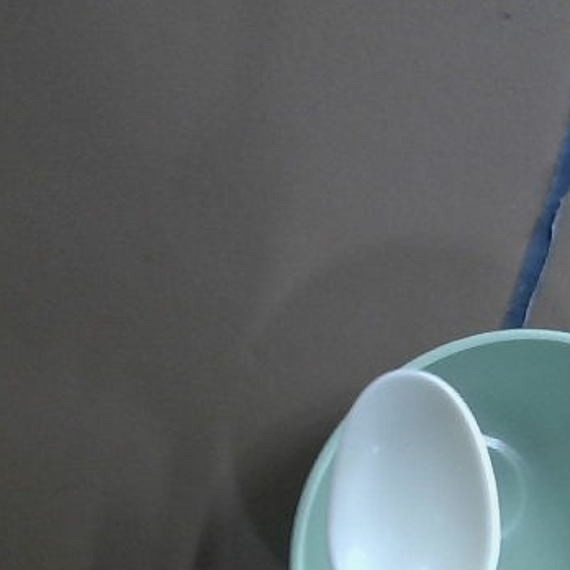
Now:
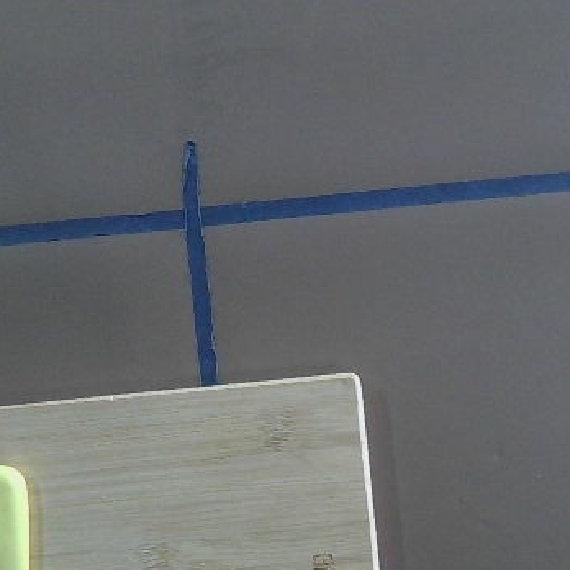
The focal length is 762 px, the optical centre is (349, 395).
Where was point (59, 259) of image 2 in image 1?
out of view
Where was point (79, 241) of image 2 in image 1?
out of view
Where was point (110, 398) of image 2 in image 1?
out of view
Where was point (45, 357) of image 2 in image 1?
out of view
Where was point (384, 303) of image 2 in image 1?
out of view
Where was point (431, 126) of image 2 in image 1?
out of view
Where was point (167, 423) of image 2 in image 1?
out of view
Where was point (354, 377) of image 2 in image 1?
out of view
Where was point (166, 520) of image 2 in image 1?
out of view
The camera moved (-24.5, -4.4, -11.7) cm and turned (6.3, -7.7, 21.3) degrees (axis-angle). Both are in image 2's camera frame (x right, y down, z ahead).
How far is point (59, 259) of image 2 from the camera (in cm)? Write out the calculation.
Match in image 1: out of view, so can't triangulate
Estimated depth ≈ 38.4 cm
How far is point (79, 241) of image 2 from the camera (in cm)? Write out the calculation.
Match in image 1: out of view, so can't triangulate
Estimated depth ≈ 38.5 cm
